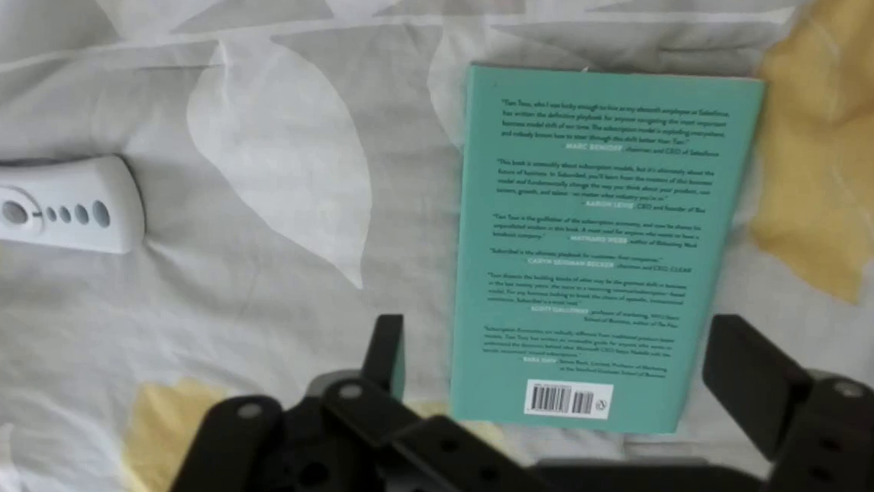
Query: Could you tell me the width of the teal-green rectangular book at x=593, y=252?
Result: The teal-green rectangular book at x=593, y=252: about 16.5 centimeters.
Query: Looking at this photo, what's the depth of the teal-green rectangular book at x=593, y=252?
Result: 35.2 centimeters.
